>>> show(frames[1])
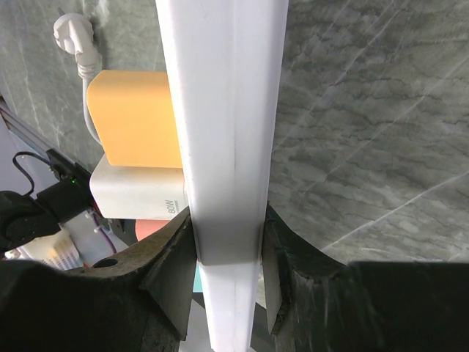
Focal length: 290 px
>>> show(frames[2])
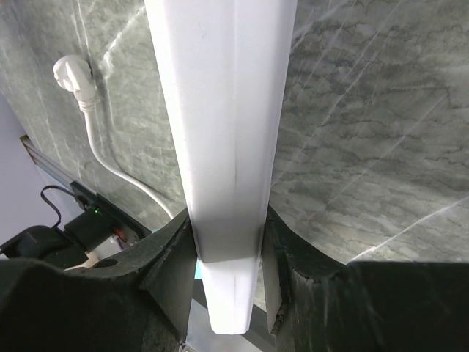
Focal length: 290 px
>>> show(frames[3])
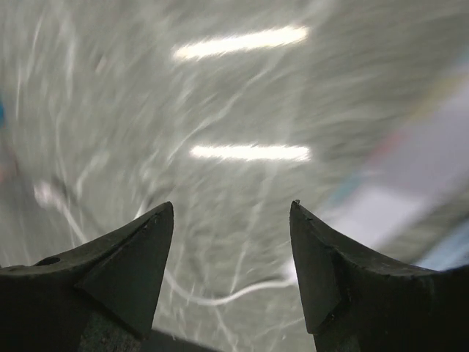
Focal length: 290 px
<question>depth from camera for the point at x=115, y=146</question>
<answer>about 34.5 centimetres</answer>
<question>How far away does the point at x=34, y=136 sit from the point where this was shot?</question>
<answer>about 40.4 centimetres</answer>
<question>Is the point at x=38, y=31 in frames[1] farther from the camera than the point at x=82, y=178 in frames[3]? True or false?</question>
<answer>false</answer>
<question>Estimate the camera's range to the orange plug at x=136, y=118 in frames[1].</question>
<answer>about 11.9 centimetres</answer>
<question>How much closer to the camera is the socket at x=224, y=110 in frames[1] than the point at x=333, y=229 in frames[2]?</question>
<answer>10.8 centimetres</answer>
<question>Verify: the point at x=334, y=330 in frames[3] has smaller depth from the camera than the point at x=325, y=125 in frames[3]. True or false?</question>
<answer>true</answer>
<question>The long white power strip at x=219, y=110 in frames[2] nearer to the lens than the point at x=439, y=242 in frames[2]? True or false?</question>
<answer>true</answer>
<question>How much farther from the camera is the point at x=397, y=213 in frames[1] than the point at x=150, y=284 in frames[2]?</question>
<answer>9.6 centimetres</answer>
